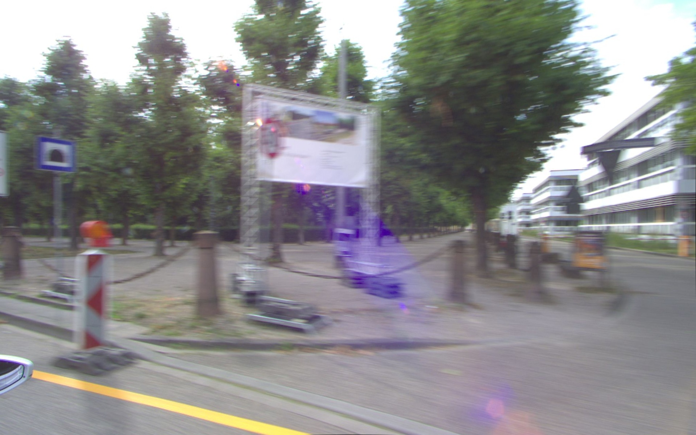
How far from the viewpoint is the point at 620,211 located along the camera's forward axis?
33151 millimetres

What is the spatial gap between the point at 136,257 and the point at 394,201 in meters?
16.3

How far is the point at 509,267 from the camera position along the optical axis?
11.8 meters

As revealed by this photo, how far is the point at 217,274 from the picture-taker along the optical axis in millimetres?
5158

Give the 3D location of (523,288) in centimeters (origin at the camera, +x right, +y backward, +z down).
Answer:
(412, -840, 145)

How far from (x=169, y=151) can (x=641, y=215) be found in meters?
36.9

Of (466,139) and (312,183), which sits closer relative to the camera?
(312,183)

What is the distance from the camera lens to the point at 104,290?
4.02 m

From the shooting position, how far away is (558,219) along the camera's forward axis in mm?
73564

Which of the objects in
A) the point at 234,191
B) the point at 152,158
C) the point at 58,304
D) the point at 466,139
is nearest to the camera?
the point at 58,304

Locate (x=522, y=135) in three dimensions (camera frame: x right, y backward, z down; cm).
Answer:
(395, -806, -193)

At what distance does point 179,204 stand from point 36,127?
9.10m

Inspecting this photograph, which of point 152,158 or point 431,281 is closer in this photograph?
point 431,281

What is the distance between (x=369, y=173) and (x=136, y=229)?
50.9 m

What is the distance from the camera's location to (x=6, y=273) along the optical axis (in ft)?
31.1

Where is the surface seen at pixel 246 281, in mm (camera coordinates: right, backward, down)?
(-1981, -6936, 1069)

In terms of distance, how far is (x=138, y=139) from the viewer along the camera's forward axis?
14.0 m

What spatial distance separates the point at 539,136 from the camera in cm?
783

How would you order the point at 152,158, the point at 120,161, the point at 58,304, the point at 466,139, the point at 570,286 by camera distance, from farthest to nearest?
the point at 152,158 → the point at 120,161 → the point at 570,286 → the point at 466,139 → the point at 58,304

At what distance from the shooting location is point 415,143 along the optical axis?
9583mm

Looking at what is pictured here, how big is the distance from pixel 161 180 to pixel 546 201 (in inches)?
2871

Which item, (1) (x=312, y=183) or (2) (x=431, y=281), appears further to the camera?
(2) (x=431, y=281)

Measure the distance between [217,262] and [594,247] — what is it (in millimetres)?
8031
